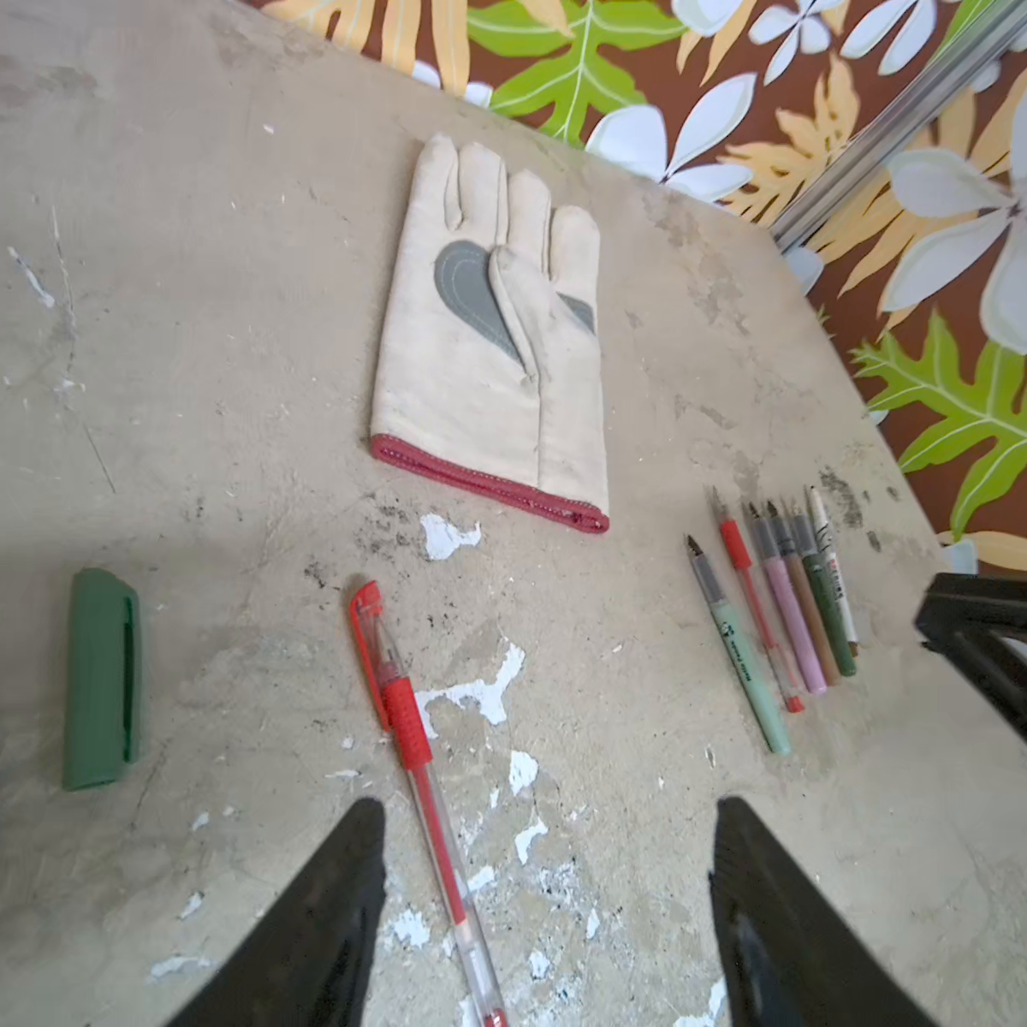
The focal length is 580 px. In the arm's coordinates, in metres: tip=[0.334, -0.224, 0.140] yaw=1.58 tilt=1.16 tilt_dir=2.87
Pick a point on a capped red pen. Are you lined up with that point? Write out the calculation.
Capped red pen: at (409, 711)
Where the gripper would land if it went straight down: (330, 891)
Error right in the image ≈ 0.014 m
Error up in the image ≈ 0.051 m
Image right, in the arm's axes = (cos(yaw), sin(yaw)) = (cos(1.58), sin(1.58)) = (-0.009, 1.000)
Image up, in the arm's axes = (-sin(yaw), cos(yaw)) = (-1.000, -0.009)
Move = error right × image right + error up × image up = 0.014 × (-0.009, 1.000) + 0.051 × (-1.000, -0.009) = (-0.051, 0.014) m
Goal = tip + move = (0.334, -0.224) + (-0.051, 0.014) = (0.283, -0.210) m
Distance to move = √((-0.051)² + 0.014²) = 0.053 m
Lined up (within 0.02 m)? 0.053 ≥ 0.02, so no
